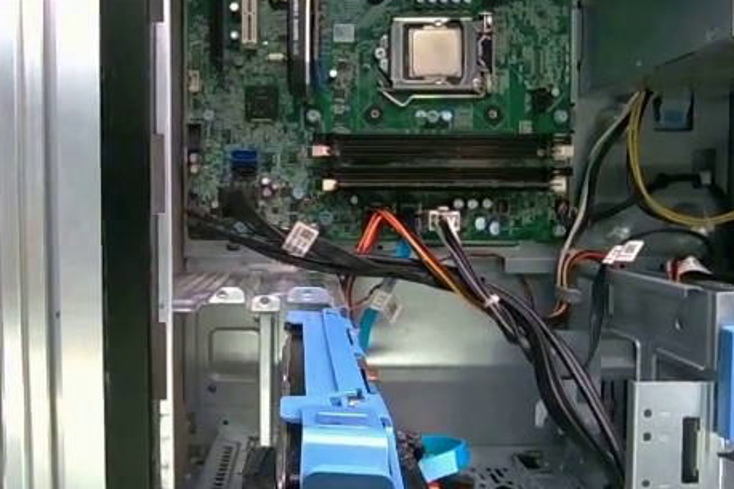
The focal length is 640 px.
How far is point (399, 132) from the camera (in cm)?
40.1
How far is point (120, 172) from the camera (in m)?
0.249
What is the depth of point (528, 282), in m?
0.413
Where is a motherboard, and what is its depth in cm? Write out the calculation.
Position in the image: (380, 7)
Endpoints: (187, 44), (571, 47)
Size in the image = sqrt((571 - 187)**2 + (47 - 44)**2) = 384 px
True size ~ 24.3 cm
Distance from the camera = focal length * true size / size in the image = 640 * 24.3 / 384 = 40.5 cm
